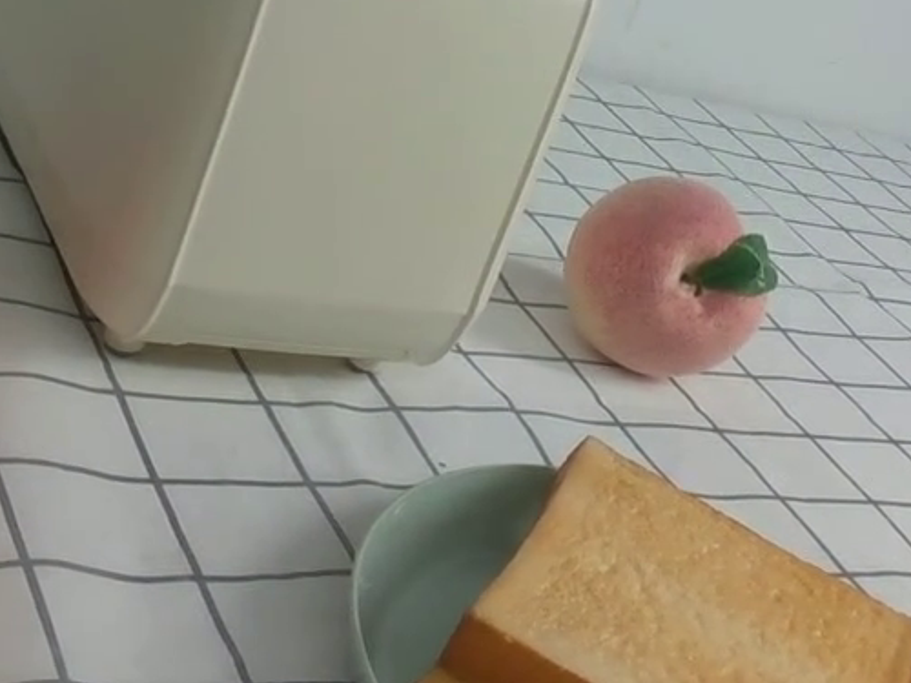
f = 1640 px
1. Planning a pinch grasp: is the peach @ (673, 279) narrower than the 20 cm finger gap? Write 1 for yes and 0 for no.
1
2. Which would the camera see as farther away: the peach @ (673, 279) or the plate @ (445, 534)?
peach
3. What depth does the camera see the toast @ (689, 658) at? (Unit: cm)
39.5
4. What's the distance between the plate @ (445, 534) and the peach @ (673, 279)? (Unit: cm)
17.7
